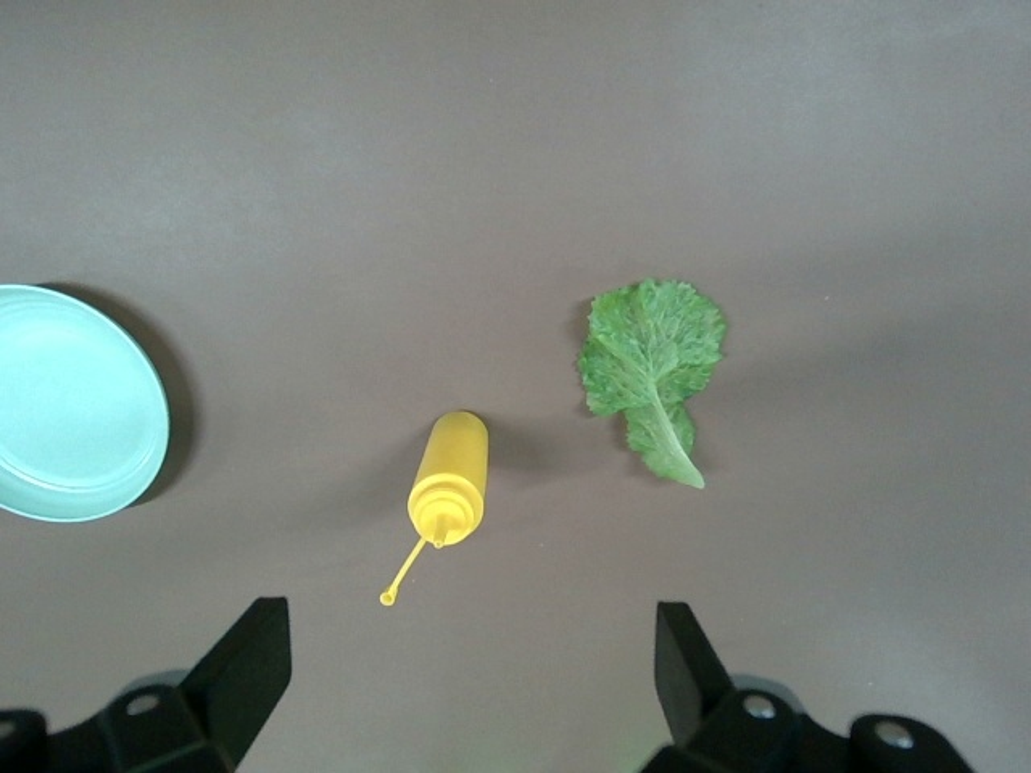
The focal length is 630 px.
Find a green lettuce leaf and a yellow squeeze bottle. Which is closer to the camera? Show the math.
Green lettuce leaf: at (650, 355), depth ≈ 48.5 cm
Yellow squeeze bottle: at (445, 500), depth ≈ 38.1 cm
Comparison: 38.1 < 48.5
Answer: yellow squeeze bottle
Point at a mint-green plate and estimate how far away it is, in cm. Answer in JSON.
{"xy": [84, 409], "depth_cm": 51.2}
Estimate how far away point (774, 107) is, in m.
0.455
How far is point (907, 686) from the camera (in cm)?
60.5
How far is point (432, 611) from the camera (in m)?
0.576
